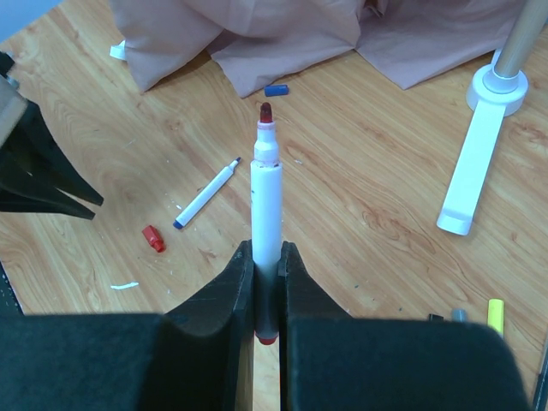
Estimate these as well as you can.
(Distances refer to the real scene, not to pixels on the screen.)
| distance between pixel 57,190 and pixel 466,254 | 14.8 inches |
| camera range to pixel 193,40 | 19.1 inches |
| camera depth of pixel 466,254 | 13.9 inches |
| pixel 31,227 distance from viewpoint | 18.8 inches |
